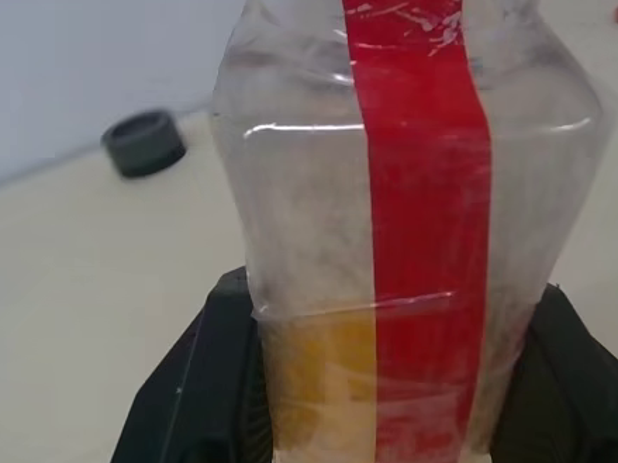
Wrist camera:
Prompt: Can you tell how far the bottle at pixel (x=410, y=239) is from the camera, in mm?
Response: 59 millimeters

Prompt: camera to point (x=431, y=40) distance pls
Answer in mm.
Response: 63 millimeters

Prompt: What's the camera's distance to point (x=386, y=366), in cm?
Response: 6.5 centimeters

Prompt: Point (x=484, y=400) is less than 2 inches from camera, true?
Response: no

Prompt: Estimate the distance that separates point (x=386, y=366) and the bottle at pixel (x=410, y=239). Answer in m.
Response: 0.016 meters

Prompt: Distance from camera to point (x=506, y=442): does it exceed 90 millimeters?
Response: no

